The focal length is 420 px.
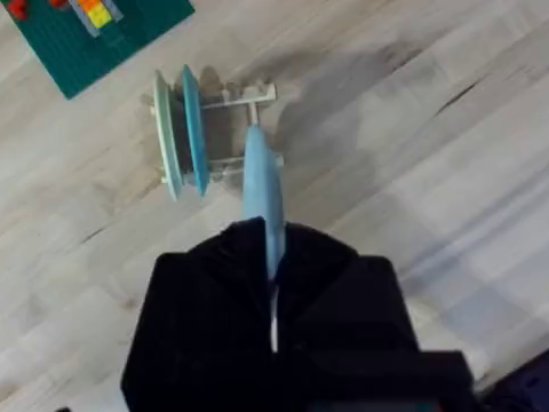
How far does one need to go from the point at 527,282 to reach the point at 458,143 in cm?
16.4

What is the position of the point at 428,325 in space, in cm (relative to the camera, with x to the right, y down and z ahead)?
(16.4, 12.7, 45.0)

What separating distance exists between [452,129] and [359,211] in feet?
0.407

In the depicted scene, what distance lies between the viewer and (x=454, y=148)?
0.428 m

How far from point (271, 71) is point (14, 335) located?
40.0 cm

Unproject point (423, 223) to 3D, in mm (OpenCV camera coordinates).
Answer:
(155, 18, 438)

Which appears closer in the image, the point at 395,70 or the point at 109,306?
the point at 395,70

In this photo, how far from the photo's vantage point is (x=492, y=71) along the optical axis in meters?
0.418

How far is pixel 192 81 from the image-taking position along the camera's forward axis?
1.081ft

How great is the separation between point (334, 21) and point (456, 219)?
237 mm

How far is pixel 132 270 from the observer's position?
44.8 cm

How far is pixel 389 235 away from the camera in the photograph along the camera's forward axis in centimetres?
44.0

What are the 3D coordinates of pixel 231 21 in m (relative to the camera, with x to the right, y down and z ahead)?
(-0.043, -0.186, 0.417)

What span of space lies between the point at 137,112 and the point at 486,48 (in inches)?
14.06

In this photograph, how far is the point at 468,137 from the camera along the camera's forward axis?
0.427m

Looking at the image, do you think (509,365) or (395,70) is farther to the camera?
(509,365)

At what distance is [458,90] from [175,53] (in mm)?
288

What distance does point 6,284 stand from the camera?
1.483 ft

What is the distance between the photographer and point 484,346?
451mm

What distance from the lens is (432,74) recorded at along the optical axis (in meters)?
0.420
